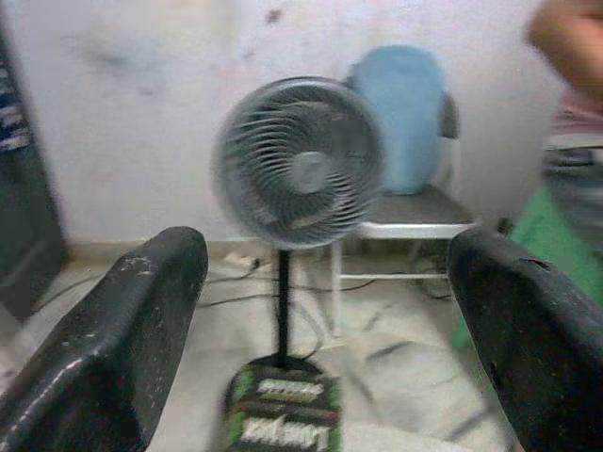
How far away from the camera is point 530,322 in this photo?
67mm

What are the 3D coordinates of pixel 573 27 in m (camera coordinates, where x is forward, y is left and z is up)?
(0.666, -0.472, 0.348)

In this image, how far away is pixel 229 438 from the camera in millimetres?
738

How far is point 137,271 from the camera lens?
69 mm

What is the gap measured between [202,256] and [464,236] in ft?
0.214

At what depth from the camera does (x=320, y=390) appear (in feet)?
2.712

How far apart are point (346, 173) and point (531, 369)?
53.0 centimetres

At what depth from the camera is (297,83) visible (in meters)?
0.528

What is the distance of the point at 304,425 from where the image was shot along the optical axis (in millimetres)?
767

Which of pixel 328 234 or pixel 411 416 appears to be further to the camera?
pixel 411 416

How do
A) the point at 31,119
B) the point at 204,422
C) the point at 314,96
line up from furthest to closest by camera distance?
the point at 31,119, the point at 204,422, the point at 314,96

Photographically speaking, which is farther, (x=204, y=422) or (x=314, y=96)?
(x=204, y=422)

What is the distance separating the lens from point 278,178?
0.564 metres

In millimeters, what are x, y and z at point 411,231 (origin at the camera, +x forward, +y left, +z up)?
(1006, -283, -13)

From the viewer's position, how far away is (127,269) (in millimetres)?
69

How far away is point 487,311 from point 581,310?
22 mm

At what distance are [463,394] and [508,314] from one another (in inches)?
42.96

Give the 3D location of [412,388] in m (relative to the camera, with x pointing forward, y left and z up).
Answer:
(1.004, -0.286, -0.427)

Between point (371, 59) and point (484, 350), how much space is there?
3.888ft

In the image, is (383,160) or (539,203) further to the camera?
(539,203)

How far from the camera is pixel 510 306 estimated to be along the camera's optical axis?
7.3 centimetres

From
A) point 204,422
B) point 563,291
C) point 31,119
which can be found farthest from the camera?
point 31,119

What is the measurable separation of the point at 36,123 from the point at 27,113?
0.121 ft
